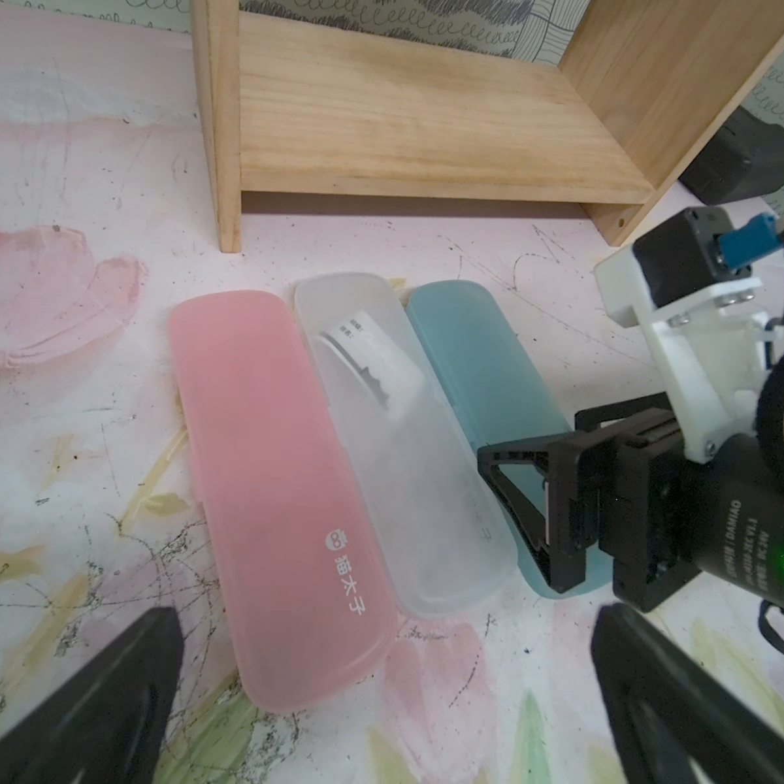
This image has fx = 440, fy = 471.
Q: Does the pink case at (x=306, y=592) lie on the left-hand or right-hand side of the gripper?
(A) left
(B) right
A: A
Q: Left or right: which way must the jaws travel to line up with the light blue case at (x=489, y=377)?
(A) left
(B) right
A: B
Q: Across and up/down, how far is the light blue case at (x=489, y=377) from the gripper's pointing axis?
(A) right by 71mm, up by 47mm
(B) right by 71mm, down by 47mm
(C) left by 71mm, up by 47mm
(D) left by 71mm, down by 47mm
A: B
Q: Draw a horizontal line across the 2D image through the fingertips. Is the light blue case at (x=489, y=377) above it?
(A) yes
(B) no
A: A
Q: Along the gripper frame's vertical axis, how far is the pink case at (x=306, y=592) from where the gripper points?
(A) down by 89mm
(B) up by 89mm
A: A
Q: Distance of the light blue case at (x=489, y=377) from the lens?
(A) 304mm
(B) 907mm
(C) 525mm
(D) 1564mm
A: A
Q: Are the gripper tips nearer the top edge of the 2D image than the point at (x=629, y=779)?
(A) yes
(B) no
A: A
